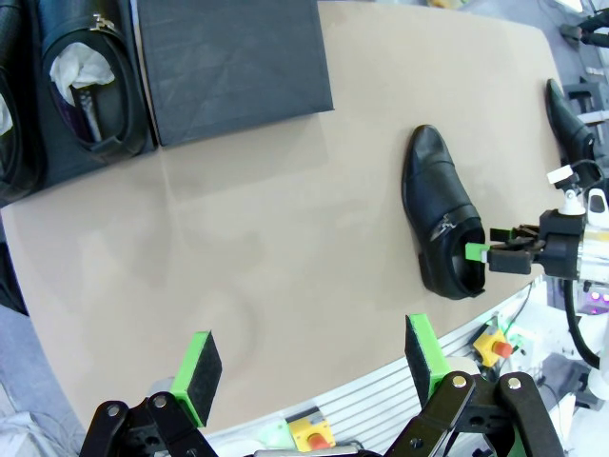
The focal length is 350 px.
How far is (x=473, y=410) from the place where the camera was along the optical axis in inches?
3.35

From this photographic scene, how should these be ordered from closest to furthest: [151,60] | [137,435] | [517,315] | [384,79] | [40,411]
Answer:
[137,435]
[151,60]
[384,79]
[517,315]
[40,411]

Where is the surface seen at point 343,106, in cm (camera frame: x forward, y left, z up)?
(48.4, -5.3, 18.8)

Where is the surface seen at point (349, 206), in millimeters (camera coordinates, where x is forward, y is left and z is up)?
(496, -62, 40)

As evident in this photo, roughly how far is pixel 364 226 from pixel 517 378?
424 mm

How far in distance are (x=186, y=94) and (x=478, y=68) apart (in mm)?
552

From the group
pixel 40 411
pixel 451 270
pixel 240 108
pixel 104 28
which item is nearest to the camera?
pixel 104 28

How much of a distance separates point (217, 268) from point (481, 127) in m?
0.527

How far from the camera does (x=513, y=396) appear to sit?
79 mm

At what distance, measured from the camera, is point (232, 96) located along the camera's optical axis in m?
0.365

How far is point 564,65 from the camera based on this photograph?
198.6 cm

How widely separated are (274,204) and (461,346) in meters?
0.612

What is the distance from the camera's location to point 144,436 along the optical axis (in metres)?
0.087

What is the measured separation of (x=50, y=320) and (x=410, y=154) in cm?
57.5

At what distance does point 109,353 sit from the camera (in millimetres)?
396

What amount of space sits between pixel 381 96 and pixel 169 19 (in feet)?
1.084

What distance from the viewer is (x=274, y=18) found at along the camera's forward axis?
0.352 metres

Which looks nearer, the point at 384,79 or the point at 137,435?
the point at 137,435

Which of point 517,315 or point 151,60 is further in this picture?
point 517,315

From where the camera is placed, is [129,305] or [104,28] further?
[129,305]

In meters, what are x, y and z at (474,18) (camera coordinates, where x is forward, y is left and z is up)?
(0.568, -0.352, 0.453)

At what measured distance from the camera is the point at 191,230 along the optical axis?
0.427 metres

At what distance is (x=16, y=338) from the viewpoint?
1.033 metres
